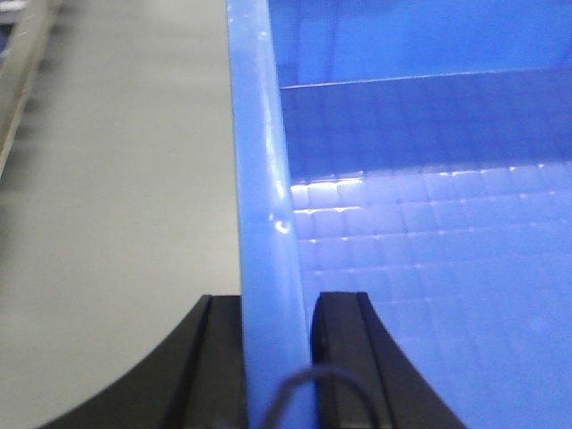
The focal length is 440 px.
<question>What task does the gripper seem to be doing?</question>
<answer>It seems to be lining up with or gripping the raised edge of a blue object, perhaps to move it.</answer>
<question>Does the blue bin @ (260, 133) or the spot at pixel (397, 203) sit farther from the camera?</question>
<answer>spot at pixel (397, 203)</answer>
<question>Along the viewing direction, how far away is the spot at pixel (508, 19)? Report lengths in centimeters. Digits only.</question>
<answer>30.0</answer>
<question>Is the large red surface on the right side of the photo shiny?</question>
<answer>The large surface on the right is blue, not red, and it does have a bright shiny patch.</answer>
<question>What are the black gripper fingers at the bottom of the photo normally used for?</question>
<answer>They are normally used for grasping and holding objects.</answer>
